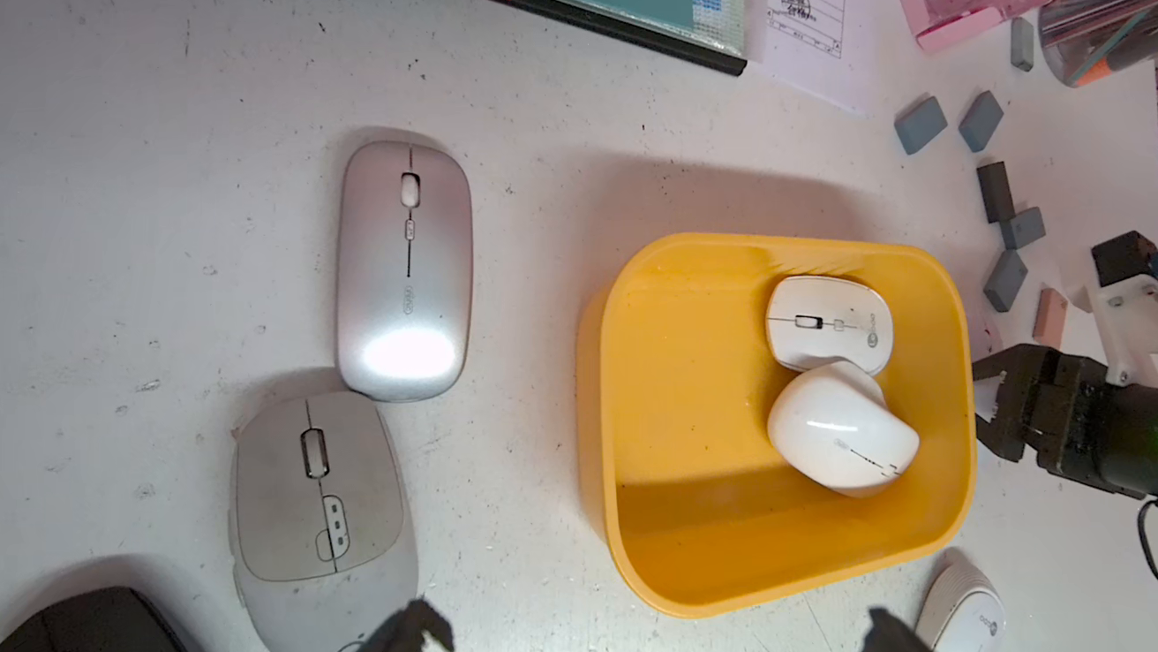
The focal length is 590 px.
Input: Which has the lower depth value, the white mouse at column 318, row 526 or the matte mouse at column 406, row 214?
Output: white mouse
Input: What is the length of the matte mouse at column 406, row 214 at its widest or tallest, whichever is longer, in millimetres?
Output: 109
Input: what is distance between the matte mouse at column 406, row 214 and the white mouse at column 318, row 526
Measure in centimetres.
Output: 12.5
